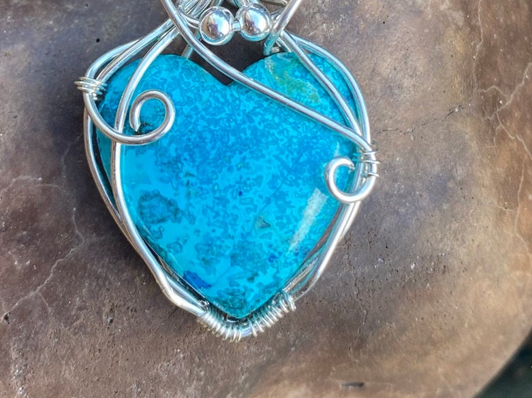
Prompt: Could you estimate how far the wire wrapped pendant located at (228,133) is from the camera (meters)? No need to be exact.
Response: Looks like 0.15 metres.

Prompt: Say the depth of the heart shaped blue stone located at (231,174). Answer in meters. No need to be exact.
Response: 0.15 metres or so.

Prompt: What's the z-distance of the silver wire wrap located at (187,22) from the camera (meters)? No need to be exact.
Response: Somewhere near 0.16 metres.

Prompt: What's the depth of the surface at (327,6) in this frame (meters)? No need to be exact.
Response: Roughly 0.17 metres.

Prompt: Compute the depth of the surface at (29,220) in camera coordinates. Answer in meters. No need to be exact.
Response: Estimated at 0.16 metres.

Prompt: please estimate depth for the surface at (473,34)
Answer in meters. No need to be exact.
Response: About 0.17 metres.

